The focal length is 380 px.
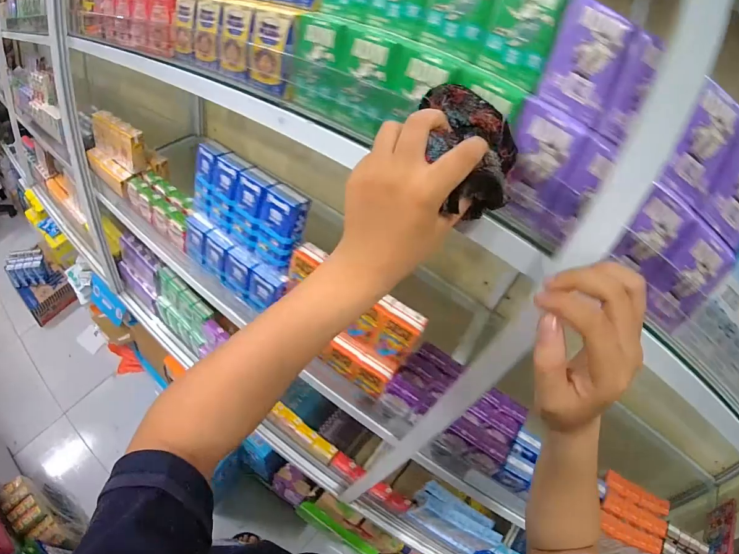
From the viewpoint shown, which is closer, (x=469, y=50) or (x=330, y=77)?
(x=469, y=50)

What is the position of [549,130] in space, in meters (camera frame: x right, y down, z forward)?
(0.125, -0.097, 0.224)

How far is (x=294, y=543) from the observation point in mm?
1014

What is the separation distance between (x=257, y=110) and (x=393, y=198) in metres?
0.201

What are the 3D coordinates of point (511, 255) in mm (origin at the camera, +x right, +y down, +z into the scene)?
(110, -16, 280)

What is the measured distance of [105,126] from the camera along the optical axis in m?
0.619

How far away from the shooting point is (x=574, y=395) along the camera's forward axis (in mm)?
174

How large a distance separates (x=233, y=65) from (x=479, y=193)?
0.276 metres

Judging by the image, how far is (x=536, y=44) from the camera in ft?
0.672

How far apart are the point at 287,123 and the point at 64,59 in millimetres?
598

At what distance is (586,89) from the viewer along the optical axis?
0.202 metres

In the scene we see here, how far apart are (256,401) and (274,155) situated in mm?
707

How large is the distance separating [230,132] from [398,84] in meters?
0.740

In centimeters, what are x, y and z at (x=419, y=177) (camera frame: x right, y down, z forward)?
(3.1, -5.9, 21.9)

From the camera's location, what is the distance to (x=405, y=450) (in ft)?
1.701

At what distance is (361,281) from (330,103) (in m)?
0.167

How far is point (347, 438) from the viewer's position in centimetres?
95.6

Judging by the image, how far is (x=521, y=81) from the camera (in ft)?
0.749

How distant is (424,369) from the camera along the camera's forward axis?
511mm
